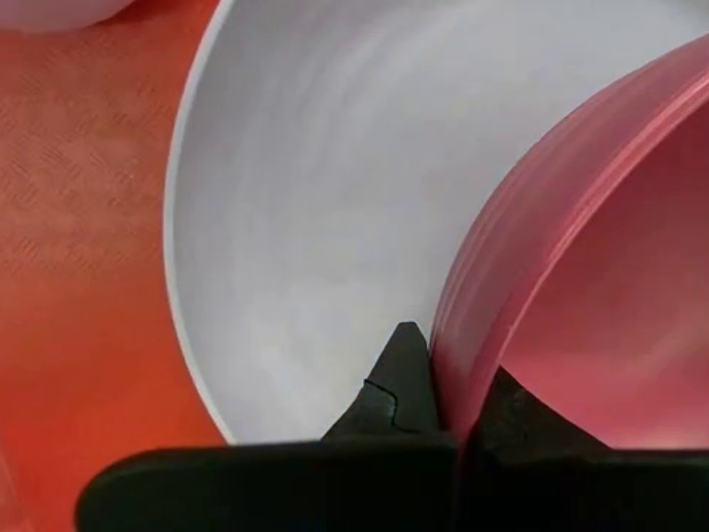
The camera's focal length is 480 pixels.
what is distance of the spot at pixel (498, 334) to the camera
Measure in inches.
2.6

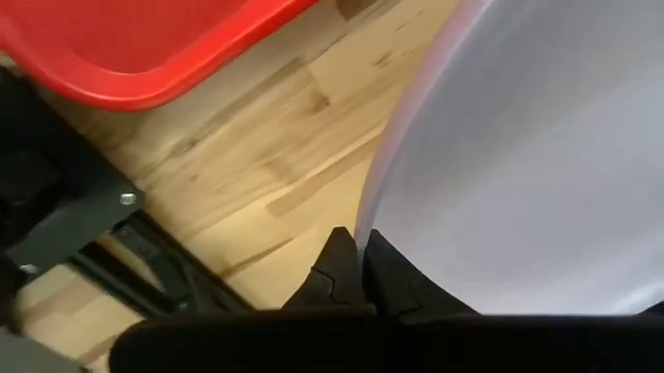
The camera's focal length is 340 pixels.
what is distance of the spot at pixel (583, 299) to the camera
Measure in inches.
7.8

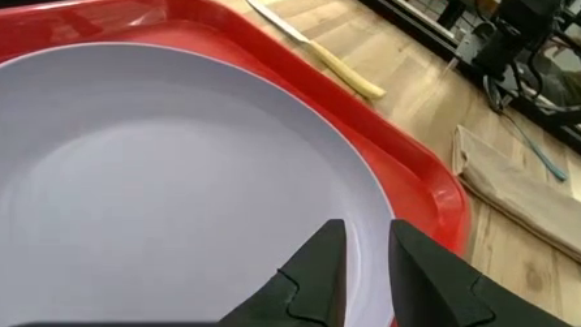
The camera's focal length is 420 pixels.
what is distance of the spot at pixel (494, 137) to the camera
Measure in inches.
21.9

